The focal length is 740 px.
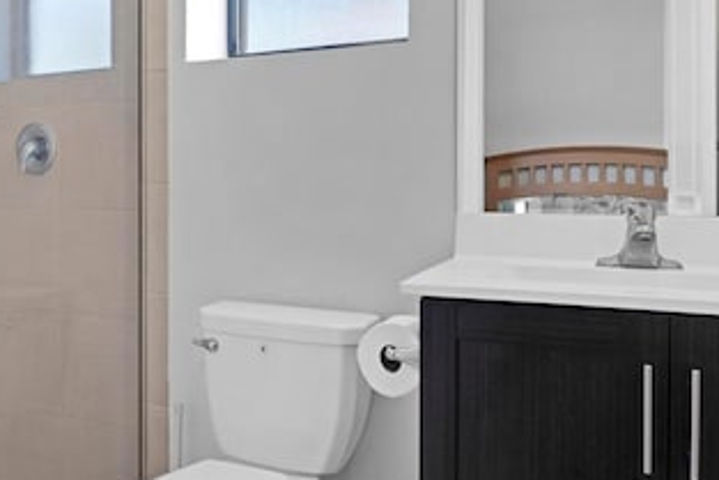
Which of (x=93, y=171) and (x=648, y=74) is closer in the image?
(x=648, y=74)

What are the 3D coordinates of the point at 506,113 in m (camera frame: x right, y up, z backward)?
(0.33, 0.29, -1.73)

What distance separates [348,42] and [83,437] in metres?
1.31

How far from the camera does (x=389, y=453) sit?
1.86 meters

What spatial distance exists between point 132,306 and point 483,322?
1189 mm

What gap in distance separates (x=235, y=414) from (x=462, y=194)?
2.43 ft

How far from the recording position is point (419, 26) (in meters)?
1.79

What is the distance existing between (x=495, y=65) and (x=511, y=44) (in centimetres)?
6

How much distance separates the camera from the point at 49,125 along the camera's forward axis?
1830 mm

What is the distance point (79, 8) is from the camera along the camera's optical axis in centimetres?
189

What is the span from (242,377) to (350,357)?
0.26 meters

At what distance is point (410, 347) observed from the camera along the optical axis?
5.09 feet

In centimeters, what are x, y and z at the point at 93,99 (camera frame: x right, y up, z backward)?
(-73, 38, -193)

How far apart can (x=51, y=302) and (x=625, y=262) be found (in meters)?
1.37

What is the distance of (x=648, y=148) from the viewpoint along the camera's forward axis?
1.65 metres

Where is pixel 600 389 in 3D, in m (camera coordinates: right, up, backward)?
(0.36, -0.23, -1.21)

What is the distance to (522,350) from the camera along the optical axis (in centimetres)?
123

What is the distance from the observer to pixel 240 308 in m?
1.82

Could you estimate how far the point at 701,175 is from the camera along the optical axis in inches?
63.6

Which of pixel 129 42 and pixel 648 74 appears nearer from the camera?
pixel 648 74

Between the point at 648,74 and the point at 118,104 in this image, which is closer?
the point at 648,74
